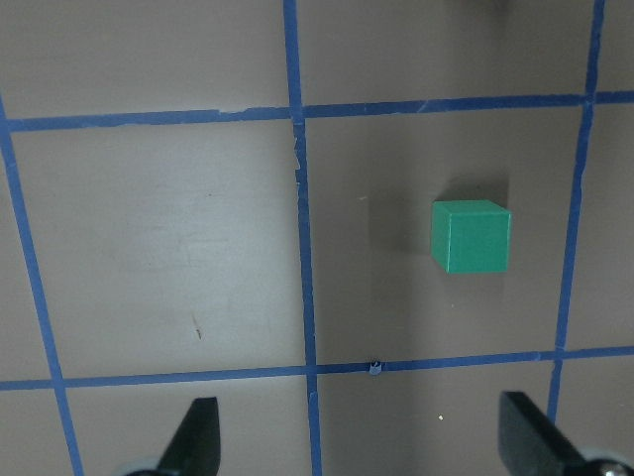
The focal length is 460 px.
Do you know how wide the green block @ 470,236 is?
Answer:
0.064 metres, roughly.
